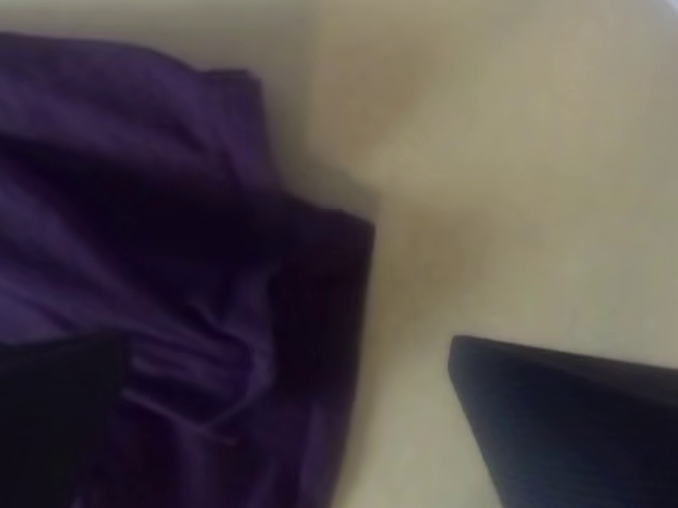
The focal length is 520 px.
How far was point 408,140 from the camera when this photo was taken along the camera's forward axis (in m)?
0.201

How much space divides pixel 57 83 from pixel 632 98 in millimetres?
251

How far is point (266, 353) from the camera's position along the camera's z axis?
0.632ft

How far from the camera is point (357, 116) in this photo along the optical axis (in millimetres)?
200

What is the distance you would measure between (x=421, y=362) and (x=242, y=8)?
0.166 metres

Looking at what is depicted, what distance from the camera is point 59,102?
18.7 cm

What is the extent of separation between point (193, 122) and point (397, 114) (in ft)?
0.264

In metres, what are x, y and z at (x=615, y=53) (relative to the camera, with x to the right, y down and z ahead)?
(0.126, -0.087, 0.195)

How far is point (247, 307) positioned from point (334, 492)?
0.312 feet

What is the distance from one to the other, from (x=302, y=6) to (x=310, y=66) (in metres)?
0.027

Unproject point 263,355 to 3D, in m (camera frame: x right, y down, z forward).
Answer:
(-0.028, 0.039, 0.193)

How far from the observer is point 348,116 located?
20.0 cm

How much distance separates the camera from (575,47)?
0.195 meters

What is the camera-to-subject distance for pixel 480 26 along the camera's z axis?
7.72 inches

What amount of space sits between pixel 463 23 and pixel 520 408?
168mm

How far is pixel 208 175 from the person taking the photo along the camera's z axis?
19.1 centimetres

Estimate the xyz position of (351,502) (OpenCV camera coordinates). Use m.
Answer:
(0.007, 0.112, 0.213)

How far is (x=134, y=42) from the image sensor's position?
199 millimetres
